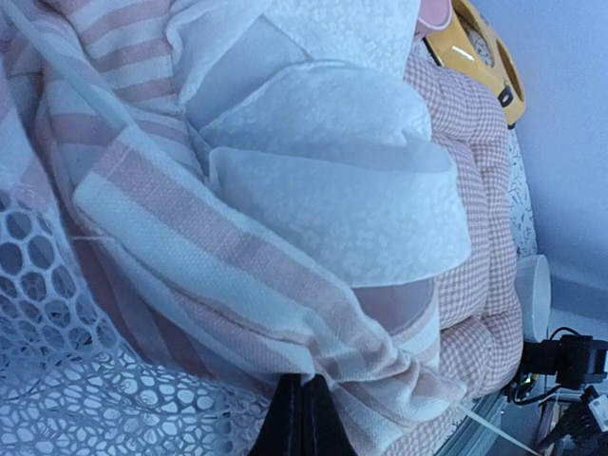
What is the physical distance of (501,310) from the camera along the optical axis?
28.2 centimetres

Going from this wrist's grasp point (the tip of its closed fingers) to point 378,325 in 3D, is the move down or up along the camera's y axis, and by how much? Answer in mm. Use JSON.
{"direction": "up", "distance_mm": 19}

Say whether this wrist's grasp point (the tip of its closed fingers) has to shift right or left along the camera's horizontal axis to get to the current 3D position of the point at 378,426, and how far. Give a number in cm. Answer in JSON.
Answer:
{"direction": "right", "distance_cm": 2.7}

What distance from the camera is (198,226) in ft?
0.309

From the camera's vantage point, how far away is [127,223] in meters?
0.093

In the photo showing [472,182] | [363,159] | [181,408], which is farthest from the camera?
[472,182]

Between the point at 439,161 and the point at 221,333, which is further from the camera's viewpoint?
the point at 439,161

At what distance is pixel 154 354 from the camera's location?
0.109 m

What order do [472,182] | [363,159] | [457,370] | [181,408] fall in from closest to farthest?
[363,159] → [181,408] → [457,370] → [472,182]

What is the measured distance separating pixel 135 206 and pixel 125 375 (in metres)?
0.095

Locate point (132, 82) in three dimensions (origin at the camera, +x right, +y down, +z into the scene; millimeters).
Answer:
(-73, -61, 118)

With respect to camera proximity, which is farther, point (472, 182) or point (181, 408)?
point (472, 182)

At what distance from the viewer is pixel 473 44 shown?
441mm

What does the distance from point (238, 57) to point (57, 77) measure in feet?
0.251

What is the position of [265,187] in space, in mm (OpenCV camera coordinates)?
(-13, -13, 115)

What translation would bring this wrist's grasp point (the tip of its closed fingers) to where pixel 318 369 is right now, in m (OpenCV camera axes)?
(0.005, -0.006, 0.002)

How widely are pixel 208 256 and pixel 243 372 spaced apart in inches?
1.56

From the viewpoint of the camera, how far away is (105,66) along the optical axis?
11.3 cm

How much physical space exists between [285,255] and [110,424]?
0.131m

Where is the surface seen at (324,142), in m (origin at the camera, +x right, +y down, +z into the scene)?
(0.009, -0.032, 0.123)

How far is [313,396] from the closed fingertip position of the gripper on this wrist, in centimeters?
1.7

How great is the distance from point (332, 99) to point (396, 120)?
0.091 feet

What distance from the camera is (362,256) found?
110 mm

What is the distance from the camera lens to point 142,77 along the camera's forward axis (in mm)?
119

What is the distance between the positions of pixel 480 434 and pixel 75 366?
1.568ft

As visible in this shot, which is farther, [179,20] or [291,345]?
[179,20]

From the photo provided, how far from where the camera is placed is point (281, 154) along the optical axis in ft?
0.408
